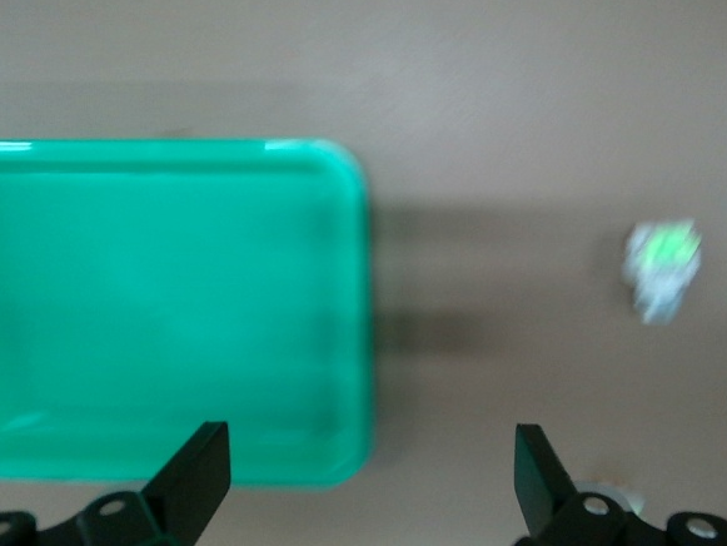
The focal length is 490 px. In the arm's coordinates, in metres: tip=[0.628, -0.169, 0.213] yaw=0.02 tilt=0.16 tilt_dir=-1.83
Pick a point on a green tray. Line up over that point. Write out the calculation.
Green tray: at (184, 279)
Going straight down, the gripper lands at: (403, 264)
Offset right in the picture ≈ -0.172 m
Offset up in the picture ≈ -0.012 m
Picture right, in the arm's axes = (cos(yaw), sin(yaw)) = (cos(0.02), sin(0.02)) = (1.000, 0.020)
Picture up, in the arm's axes = (-sin(yaw), cos(yaw)) = (-0.020, 1.000)
Move = offset right * picture right + offset up * picture up = -0.172 * (1.000, 0.020) + (-0.012) * (-0.020, 1.000) = (-0.172, -0.015) m
New position = tip + move = (0.628, -0.169) + (-0.172, -0.015) = (0.456, -0.184) m
Length of the move = sqrt((-0.172)^2 + (-0.015)^2) = 0.173 m
Already lined up (within 0.02 m)? 0.173 >= 0.02, so no
